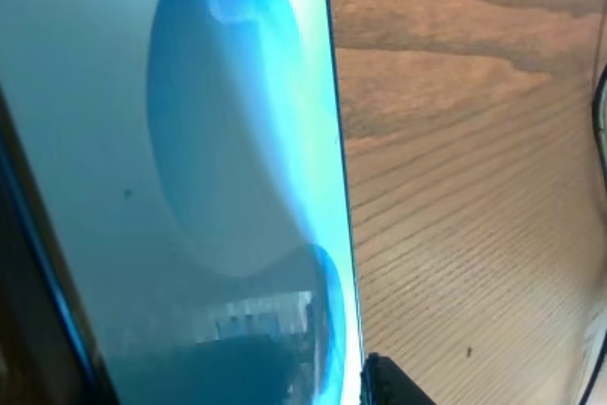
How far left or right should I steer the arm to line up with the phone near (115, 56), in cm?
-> left by 1.9 cm
